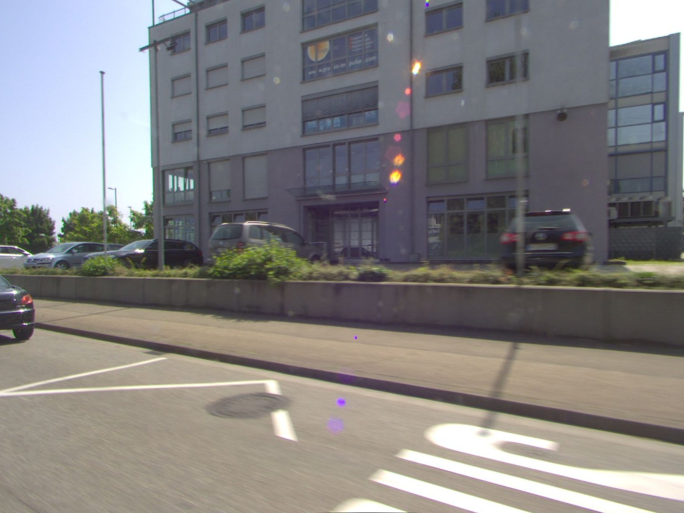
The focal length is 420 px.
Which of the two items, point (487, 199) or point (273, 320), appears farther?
point (487, 199)

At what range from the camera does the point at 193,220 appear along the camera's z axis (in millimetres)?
33733

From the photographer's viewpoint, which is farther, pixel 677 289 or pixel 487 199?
pixel 487 199

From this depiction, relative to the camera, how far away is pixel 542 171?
60.9 ft

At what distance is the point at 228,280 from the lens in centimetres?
1138

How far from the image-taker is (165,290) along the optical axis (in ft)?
42.4

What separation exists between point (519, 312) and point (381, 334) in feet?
8.24

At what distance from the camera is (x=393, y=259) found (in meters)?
22.1

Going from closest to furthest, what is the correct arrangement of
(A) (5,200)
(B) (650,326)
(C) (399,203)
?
(B) (650,326), (C) (399,203), (A) (5,200)

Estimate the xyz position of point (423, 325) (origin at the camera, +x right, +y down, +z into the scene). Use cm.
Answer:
(160, 131, 816)

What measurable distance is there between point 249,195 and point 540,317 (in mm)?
22596

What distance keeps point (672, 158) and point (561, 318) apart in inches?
1061

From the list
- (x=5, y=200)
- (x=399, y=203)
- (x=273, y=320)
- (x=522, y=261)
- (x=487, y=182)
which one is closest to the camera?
(x=522, y=261)

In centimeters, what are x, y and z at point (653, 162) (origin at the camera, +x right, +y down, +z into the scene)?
(2038, -595, 2647)

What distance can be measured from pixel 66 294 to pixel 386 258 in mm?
14044

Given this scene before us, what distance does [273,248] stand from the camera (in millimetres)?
11426

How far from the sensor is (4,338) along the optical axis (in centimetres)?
911

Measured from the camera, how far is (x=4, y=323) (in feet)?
26.3

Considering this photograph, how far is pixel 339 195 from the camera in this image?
2366cm

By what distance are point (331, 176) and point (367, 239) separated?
1335cm

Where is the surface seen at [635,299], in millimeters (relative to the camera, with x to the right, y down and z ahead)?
(4540, 645, 6219)

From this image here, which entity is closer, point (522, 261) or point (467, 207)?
point (522, 261)

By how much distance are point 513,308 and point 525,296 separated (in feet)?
0.93
